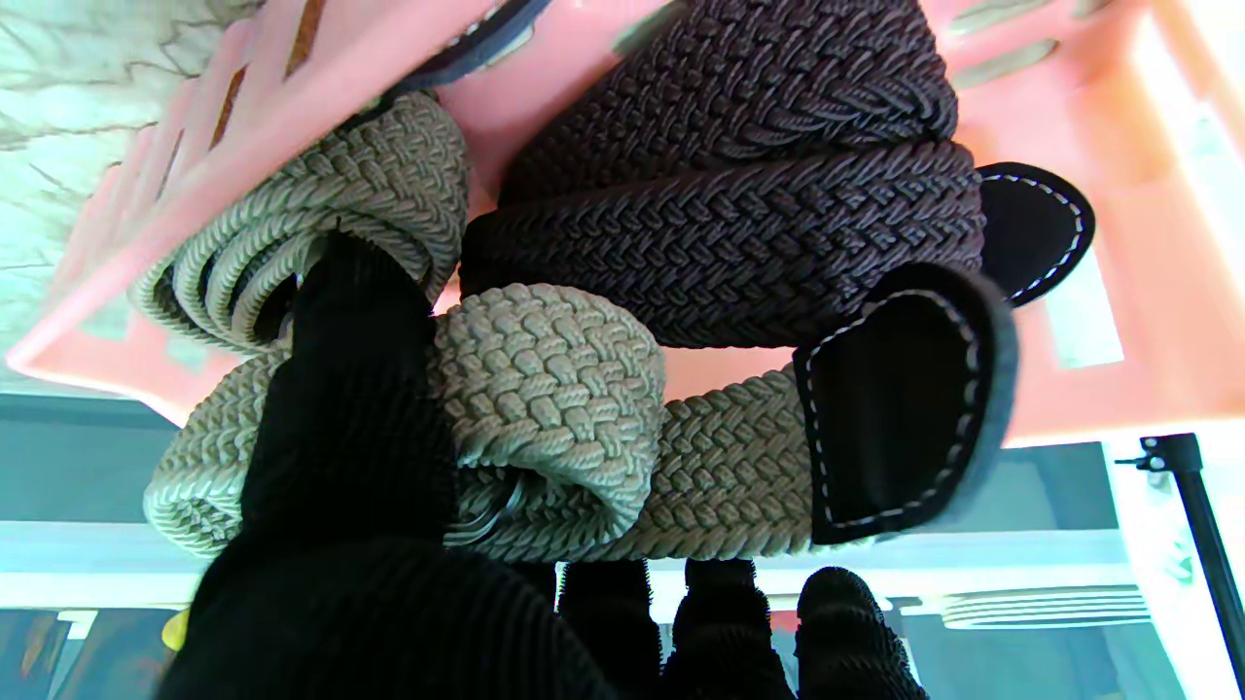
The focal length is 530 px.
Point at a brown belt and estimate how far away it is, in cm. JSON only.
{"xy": [738, 223], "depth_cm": 9.6}
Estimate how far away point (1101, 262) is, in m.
0.110
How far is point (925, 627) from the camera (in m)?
0.459
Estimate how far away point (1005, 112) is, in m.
0.121
